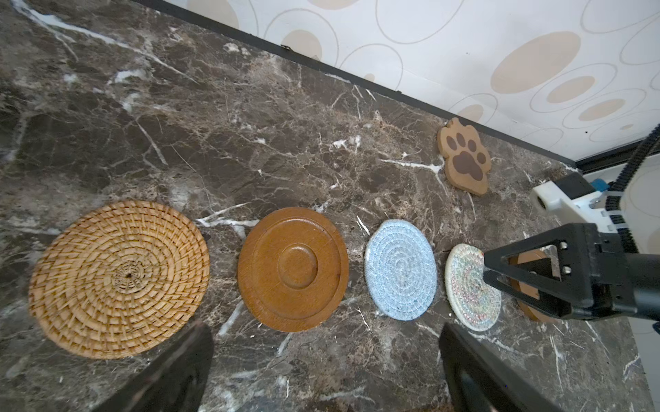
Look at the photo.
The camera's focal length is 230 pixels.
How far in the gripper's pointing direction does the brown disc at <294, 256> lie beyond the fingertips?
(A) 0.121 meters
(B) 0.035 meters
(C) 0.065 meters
(A) 0.121 meters
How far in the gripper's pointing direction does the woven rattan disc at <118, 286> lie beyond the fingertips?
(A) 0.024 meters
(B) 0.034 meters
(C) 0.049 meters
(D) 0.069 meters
(D) 0.069 meters
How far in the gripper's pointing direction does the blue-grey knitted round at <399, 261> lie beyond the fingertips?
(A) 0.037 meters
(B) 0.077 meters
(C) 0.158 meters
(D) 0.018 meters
(C) 0.158 meters
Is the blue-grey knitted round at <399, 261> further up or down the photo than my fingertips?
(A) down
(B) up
(B) up
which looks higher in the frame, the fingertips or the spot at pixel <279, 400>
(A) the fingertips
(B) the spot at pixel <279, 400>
(A) the fingertips
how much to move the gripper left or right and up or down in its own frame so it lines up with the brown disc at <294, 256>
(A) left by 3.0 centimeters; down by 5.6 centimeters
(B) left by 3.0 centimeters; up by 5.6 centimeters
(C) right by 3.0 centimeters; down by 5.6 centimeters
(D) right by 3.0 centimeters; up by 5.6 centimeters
(A) left by 3.0 centimeters; down by 5.6 centimeters
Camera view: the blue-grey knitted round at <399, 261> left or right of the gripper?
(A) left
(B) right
(B) right
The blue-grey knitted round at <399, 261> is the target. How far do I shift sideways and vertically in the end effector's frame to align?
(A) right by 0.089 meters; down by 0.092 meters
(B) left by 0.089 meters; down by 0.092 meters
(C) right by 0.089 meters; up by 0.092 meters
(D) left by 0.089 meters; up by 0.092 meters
(A) right by 0.089 meters; down by 0.092 meters
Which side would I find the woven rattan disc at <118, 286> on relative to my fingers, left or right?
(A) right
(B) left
(B) left
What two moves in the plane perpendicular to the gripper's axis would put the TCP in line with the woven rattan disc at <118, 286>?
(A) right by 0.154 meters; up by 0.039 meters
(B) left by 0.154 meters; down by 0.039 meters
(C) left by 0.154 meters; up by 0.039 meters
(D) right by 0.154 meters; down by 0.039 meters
(B) left by 0.154 meters; down by 0.039 meters
